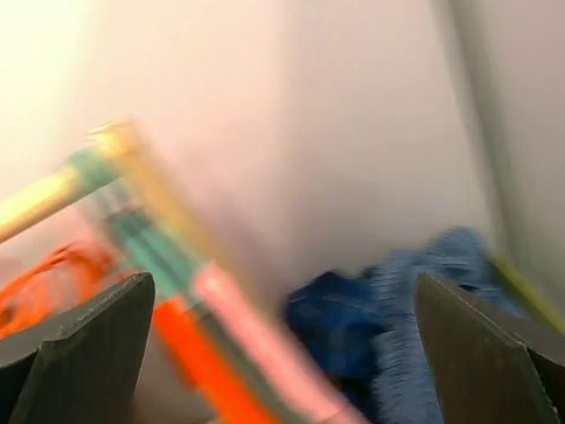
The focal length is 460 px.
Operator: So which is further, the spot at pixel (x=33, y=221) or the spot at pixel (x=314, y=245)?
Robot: the spot at pixel (x=314, y=245)
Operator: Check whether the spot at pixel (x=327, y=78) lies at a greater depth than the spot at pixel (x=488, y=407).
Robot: yes
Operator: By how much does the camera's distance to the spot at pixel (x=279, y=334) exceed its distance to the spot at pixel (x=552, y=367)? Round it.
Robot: 10 in
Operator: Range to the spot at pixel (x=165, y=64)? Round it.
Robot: 20 in
